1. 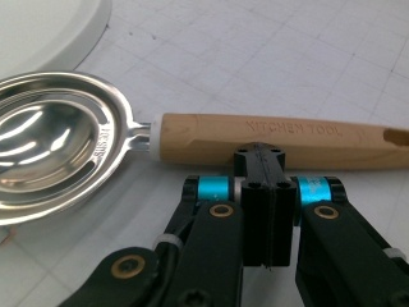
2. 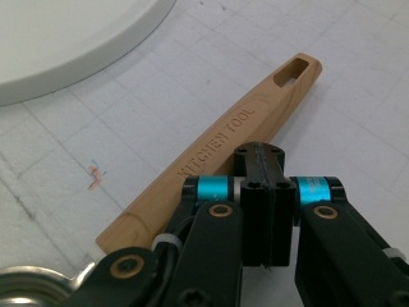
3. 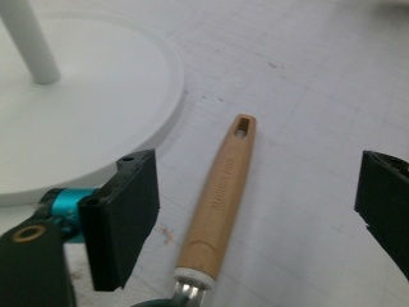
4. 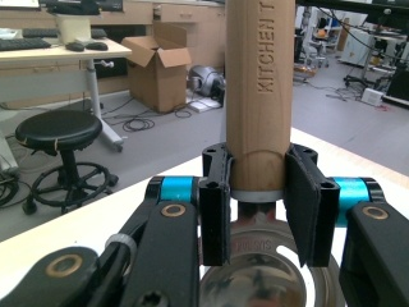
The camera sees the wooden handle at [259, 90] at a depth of 4 inches.
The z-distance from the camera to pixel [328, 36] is 192 inches.
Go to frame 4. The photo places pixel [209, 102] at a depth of 104 inches.
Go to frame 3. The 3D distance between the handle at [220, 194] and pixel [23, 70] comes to 7 inches.
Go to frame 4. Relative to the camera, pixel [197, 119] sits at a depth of 93 inches.
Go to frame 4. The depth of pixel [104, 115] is 91 inches.
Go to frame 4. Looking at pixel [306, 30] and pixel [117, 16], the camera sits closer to pixel [117, 16].
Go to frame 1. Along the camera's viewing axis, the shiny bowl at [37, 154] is 5 inches out.
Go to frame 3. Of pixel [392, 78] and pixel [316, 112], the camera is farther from pixel [392, 78].
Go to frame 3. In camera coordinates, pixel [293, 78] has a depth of 10 inches.
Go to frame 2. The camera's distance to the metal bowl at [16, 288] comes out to 4 inches.
